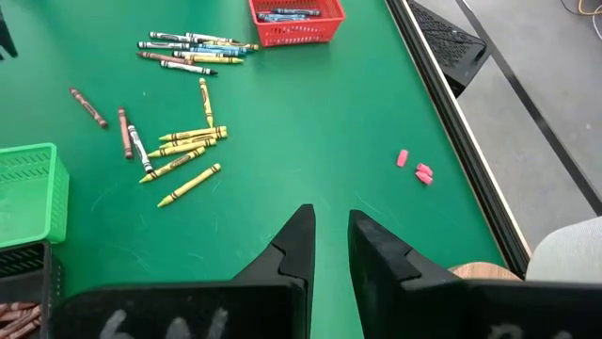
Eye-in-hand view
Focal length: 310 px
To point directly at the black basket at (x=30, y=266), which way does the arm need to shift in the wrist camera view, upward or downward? down
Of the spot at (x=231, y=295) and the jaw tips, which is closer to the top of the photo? the jaw tips
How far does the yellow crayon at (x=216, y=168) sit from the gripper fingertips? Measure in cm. 32.9
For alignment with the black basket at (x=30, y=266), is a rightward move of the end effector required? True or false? false
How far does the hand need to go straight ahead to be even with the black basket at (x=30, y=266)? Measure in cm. 16.7
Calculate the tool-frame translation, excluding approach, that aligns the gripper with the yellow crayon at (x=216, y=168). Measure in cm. left by 13.2 / down by 9.3
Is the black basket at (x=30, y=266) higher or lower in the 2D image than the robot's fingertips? lower
